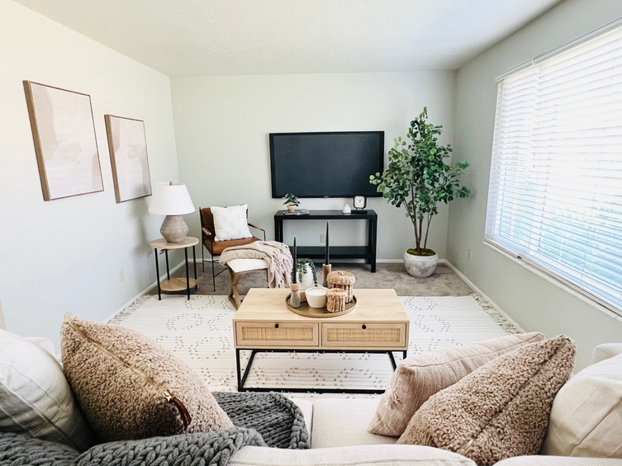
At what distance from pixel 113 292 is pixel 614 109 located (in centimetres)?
379

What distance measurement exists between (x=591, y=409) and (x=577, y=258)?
1775 millimetres

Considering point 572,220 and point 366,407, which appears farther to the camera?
point 572,220

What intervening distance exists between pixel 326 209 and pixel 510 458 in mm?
3769

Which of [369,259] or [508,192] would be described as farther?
[369,259]

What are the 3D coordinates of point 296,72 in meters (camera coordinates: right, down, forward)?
(-0.17, -1.90, 3.93)

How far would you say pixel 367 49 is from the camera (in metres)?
3.07

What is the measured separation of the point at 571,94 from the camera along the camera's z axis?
2.08 meters

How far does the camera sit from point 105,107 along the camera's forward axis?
9.62 feet

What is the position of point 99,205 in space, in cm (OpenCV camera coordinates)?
(-178, -23, 282)

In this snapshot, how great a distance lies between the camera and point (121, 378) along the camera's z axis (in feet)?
2.45

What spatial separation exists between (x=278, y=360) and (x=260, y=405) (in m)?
1.15

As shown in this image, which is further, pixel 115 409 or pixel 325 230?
pixel 325 230

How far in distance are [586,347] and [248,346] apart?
78.1 inches

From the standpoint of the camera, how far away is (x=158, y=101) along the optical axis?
3825 mm

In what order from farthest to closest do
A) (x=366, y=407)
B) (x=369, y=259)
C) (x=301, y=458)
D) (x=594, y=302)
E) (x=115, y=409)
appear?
(x=369, y=259) → (x=594, y=302) → (x=366, y=407) → (x=115, y=409) → (x=301, y=458)

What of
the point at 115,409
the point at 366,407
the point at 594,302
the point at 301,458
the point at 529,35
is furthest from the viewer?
the point at 529,35

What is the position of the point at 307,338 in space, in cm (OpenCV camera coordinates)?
(-2, 62, 198)

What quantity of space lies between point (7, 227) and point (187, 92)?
8.87 ft

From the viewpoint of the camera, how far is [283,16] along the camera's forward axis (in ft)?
7.51

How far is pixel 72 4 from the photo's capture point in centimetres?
208

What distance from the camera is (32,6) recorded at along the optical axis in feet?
6.94

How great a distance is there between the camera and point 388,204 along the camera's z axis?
14.1 ft
